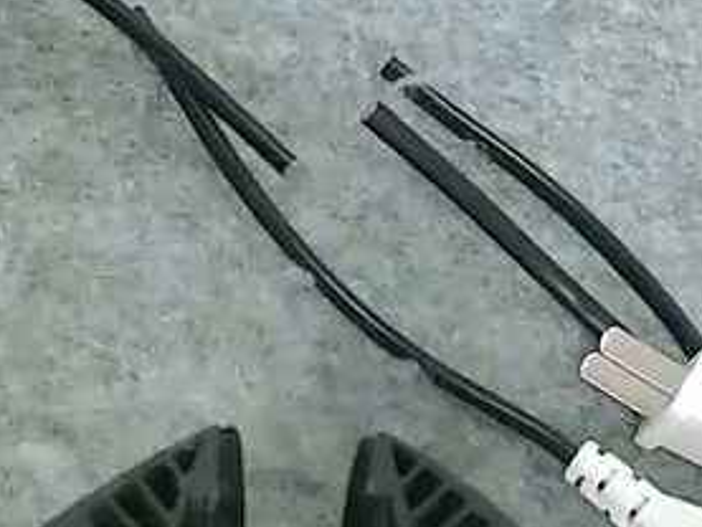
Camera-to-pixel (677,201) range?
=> 24.9 cm.
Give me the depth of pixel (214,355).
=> 19.9 cm.
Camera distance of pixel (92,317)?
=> 19.6 cm.
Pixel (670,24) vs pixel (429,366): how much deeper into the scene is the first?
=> 6.9 cm.
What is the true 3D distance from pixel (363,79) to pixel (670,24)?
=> 8.5 cm.
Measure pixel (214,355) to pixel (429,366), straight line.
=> 4.0 cm.
